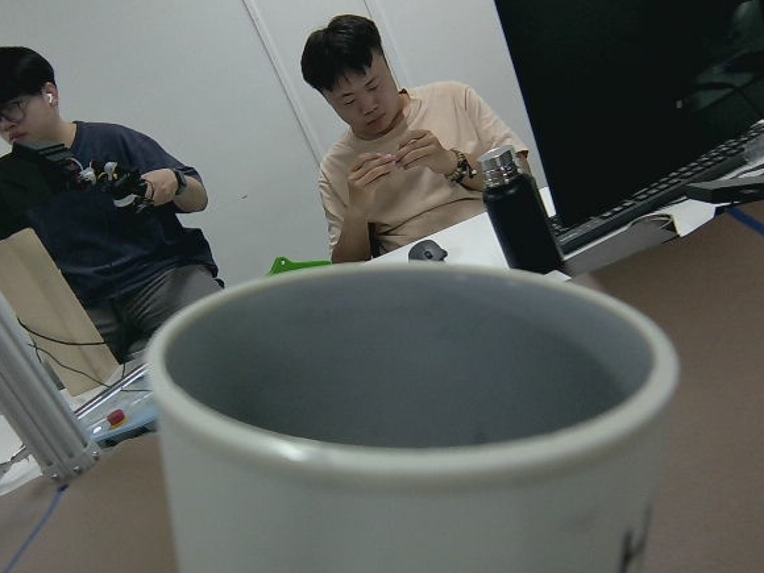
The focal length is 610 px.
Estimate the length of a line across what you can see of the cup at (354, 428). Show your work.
True size ≈ 7.2 cm
Opposite edges: (160, 428), (663, 428)
Size in the image = 663 − 160 = 503 px
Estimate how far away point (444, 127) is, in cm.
151.9
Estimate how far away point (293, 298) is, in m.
0.128
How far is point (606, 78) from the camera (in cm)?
65.3
